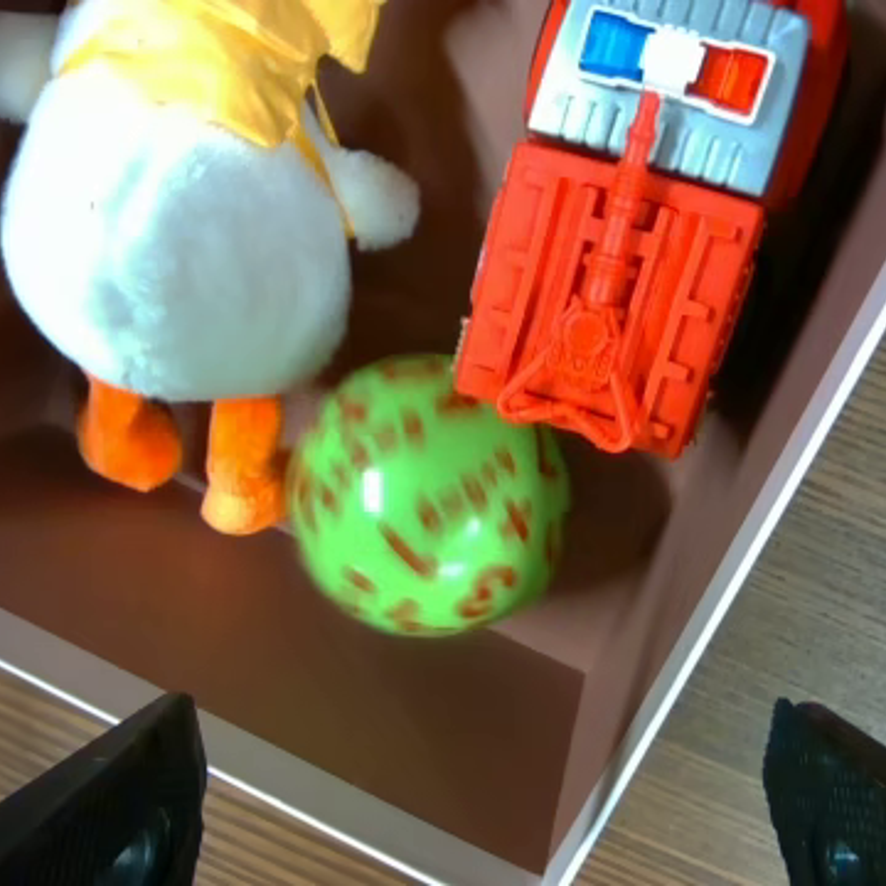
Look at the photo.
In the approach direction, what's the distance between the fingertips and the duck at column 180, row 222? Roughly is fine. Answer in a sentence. The along-axis distance from the fingertips to the duck at column 180, row 222 works out to 0.08 meters.
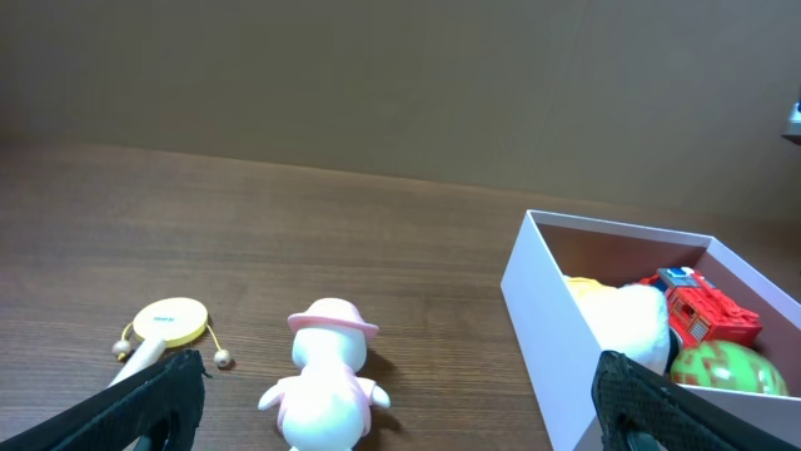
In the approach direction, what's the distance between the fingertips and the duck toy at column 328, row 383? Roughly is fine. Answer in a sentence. The along-axis distance from the fingertips to the duck toy at column 328, row 383 works out to 0.11 meters.
